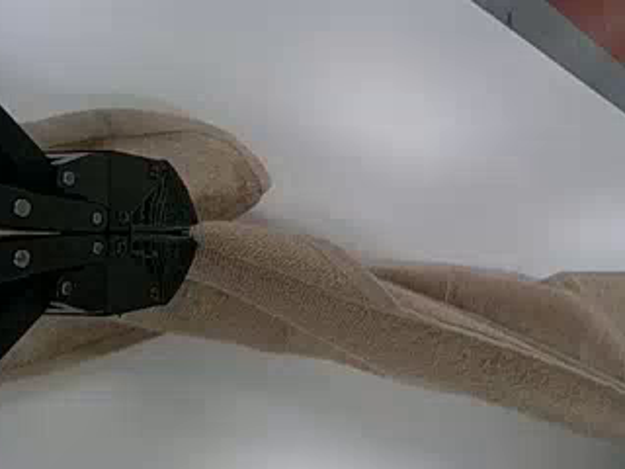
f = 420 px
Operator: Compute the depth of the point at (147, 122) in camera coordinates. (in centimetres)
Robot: 26.8
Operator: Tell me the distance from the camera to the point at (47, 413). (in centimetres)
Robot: 22.6
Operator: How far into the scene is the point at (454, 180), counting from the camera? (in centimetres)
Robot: 39.4
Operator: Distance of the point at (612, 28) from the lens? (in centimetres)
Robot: 241.2
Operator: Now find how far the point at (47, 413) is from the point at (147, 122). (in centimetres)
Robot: 17.1
